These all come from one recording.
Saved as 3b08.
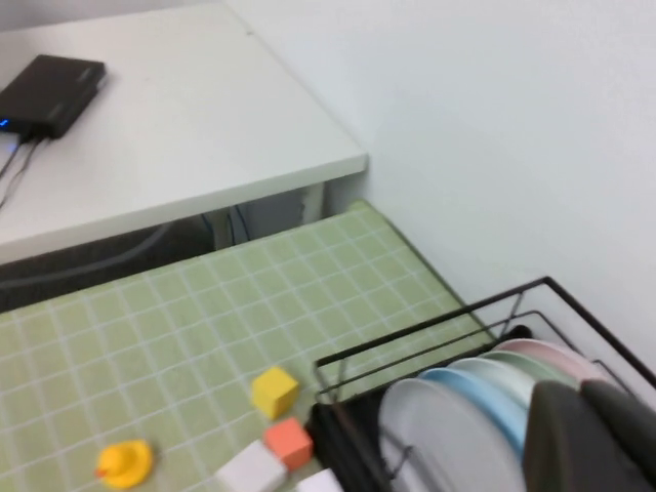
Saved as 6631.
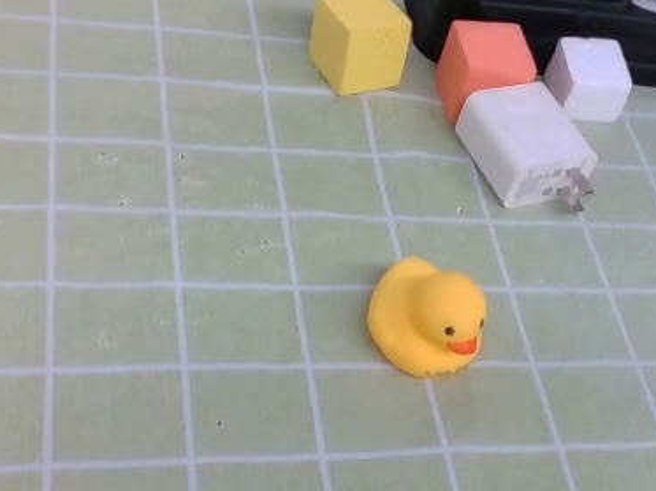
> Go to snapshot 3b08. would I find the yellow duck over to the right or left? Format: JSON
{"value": "left"}
